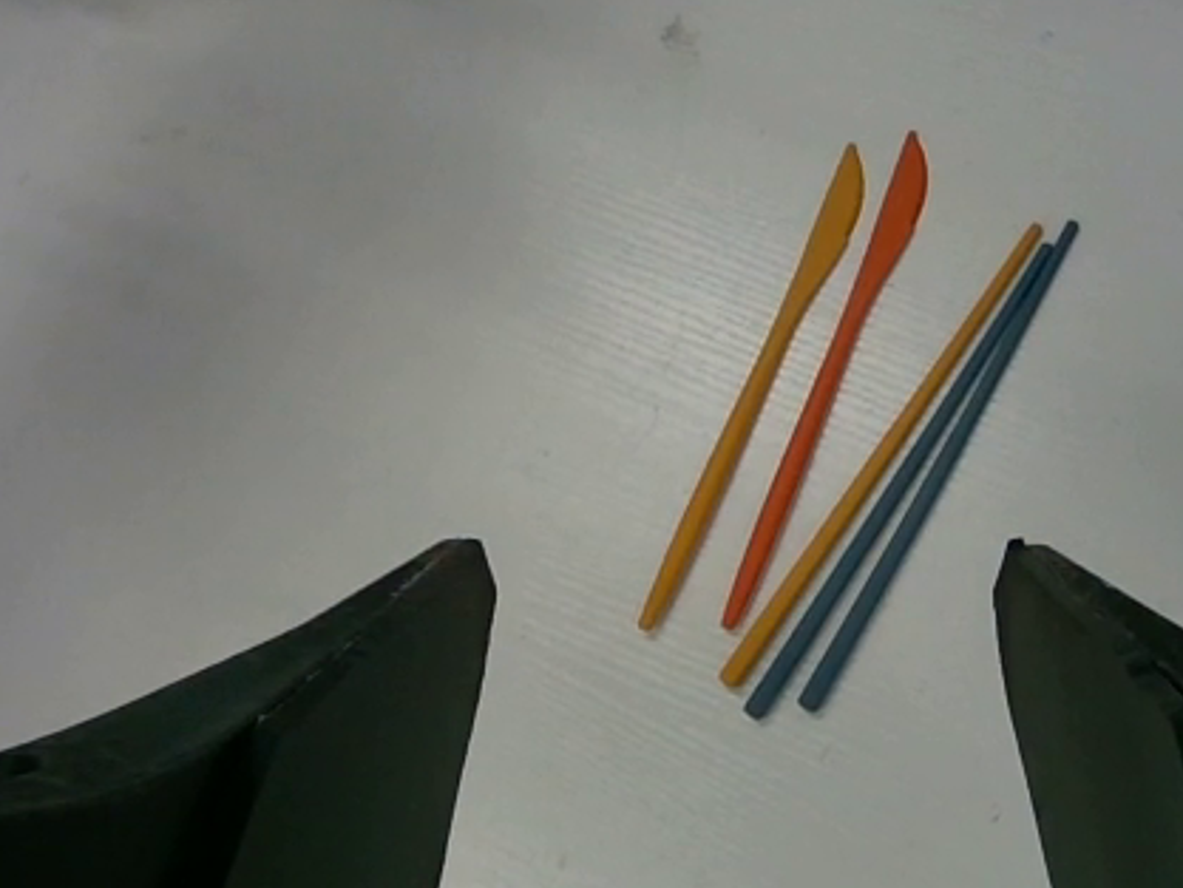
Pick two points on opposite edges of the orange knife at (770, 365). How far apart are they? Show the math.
Real size ~ 18.1 cm
Endpoints: (652, 632), (861, 163)
Apparent size = sqrt((861 - 652)**2 + (632 - 163)**2) = 513 px
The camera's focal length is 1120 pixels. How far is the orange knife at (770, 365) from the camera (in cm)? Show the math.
Distance from the camera = focal length * real size / apparent size = 1120 * 18.1 / 513 = 39.5 cm
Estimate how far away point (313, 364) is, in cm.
43.1
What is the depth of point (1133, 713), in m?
0.094
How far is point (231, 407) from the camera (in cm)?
43.3
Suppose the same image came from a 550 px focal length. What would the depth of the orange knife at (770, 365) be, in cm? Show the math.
Distance from the camera = focal length * real size / apparent size = 550 * 18.1 / 513 = 19.4 cm
